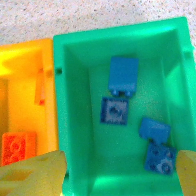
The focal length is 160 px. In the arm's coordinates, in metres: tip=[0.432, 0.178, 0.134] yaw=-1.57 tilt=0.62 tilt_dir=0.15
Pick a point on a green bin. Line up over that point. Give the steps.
Green bin: pixel (187, 80)
Spot straight below the gripper: (130, 139)
Gap right in the image: about 0.052 m
Gap up in the image: about 0.053 m
Image right, in the arm's axes = (cos(yaw), sin(yaw)) = (cos(-1.57), sin(-1.57)) = (0.001, -1.000)
Image up, in the arm's axes = (-sin(yaw), cos(yaw)) = (1.000, 0.001)
Move = gap right * image right + gap up * image up = 0.052 * (0.001, -1.000) + 0.053 * (1.000, 0.001) = (0.053, -0.052) m
Target = tip + move = (0.432, 0.178) + (0.053, -0.052) = (0.485, 0.126) m
Distance to move = sqrt(0.053^2 + (-0.052)^2) = 0.074 m
Lined up to begin with (within 0.02 m)? 0.074 >= 0.02, so no
